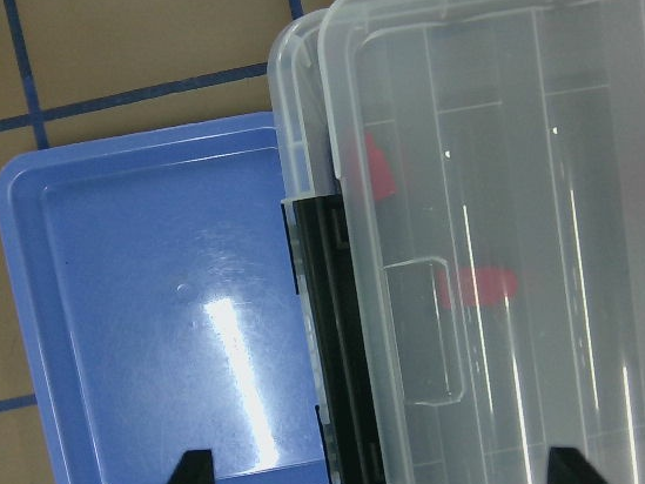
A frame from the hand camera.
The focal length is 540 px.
Question: If I'm looking through this camera, how far away is the spot at 128,201?
Answer: Roughly 48.1 cm from the viewpoint.

Question: How far does the spot at 244,476 lie from the point of view of this shot?
Answer: Maybe 48.9 cm.

Question: What distance separates the spot at 132,80 from the spot at 368,449?
Answer: Just about 36.2 cm.

Question: How far is it from the spot at 377,24 over to the spot at 128,201?
Answer: About 27.8 cm, straight-line.

